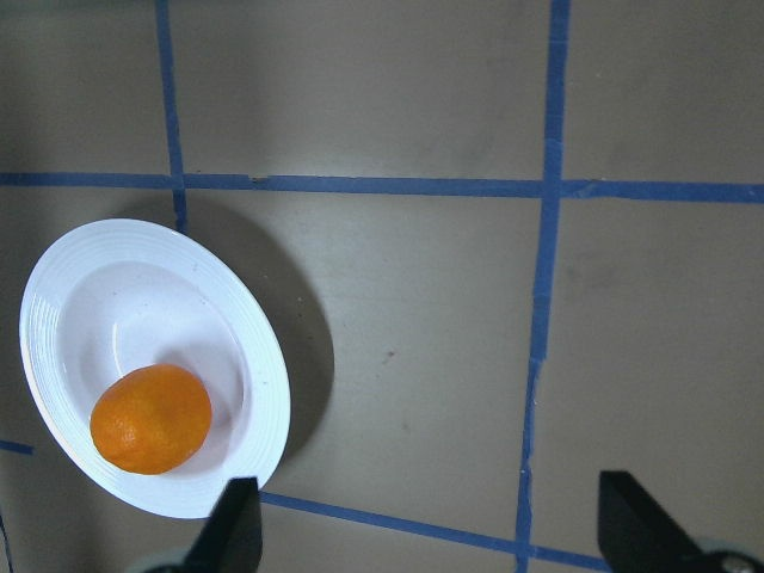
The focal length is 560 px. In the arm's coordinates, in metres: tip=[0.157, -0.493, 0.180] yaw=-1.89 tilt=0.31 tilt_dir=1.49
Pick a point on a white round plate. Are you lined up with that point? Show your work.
White round plate: pixel (125, 295)
Going straight down, the gripper lands at: (497, 323)
Offset right in the image: about -0.266 m
Offset up in the image: about 0.010 m
Image right, in the arm's axes = (cos(yaw), sin(yaw)) = (cos(-1.89), sin(-1.89)) = (-0.314, -0.949)
Image up, in the arm's axes = (-sin(yaw), cos(yaw)) = (0.949, -0.314)
Move = offset right * image right + offset up * image up = -0.266 * (-0.314, -0.949) + 0.010 * (0.949, -0.314) = (0.093, 0.249) m
Target = tip + move = (0.157, -0.493) + (0.093, 0.249) = (0.250, -0.244) m
Length of the move = sqrt(0.093^2 + 0.249^2) = 0.266 m
Lined up (within 0.02 m)? 0.266 >= 0.02, so no
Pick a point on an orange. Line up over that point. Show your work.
Orange: pixel (152, 418)
Going straight down, the gripper lands at: (497, 323)
Offset right in the image: about -0.212 m
Offset up in the image: about -0.060 m
Image right, in the arm's axes = (cos(yaw), sin(yaw)) = (cos(-1.89), sin(-1.89)) = (-0.314, -0.949)
Image up, in the arm's axes = (-sin(yaw), cos(yaw)) = (0.949, -0.314)
Move = offset right * image right + offset up * image up = -0.212 * (-0.314, -0.949) + (-0.060) * (0.949, -0.314) = (0.010, 0.220) m
Target = tip + move = (0.157, -0.493) + (0.010, 0.220) = (0.167, -0.273) m
Length of the move = sqrt(0.010^2 + 0.220^2) = 0.220 m
Lined up to begin with (within 0.02 m)? 0.220 >= 0.02, so no
